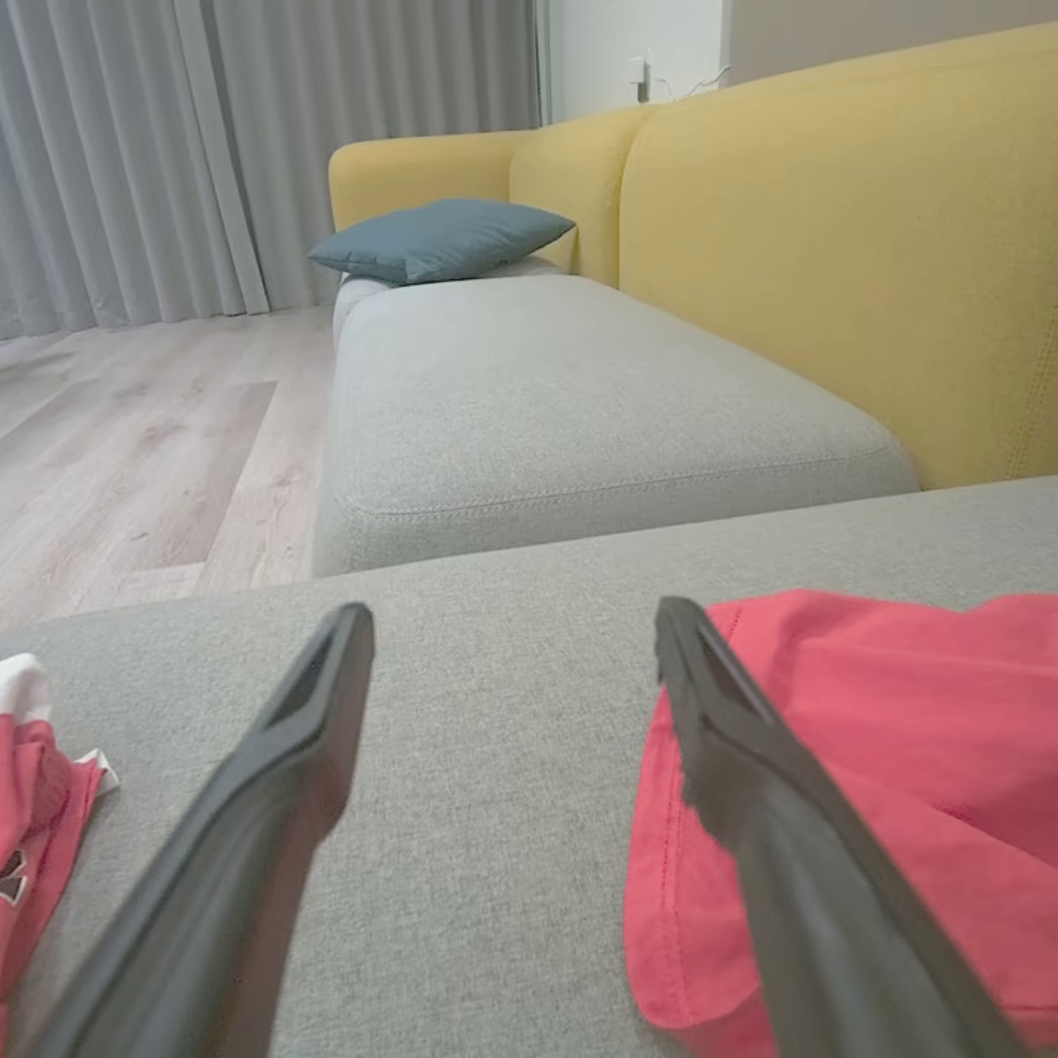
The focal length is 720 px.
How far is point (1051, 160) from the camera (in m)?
0.548
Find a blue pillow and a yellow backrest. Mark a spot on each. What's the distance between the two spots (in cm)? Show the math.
Blue pillow: pixel (447, 240), depth ≈ 159.3 cm
Yellow backrest: pixel (1010, 225), depth ≈ 58.5 cm
Gap across the image ≈ 70.7 cm
Depth gap = 159.3 - 58.5 = 100.8 cm
Total distance = √(gap across the image² + depth gap²) = √(70.7² + 100.8²) = 123.1 cm
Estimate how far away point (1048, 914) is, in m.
0.184
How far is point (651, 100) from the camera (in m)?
2.042
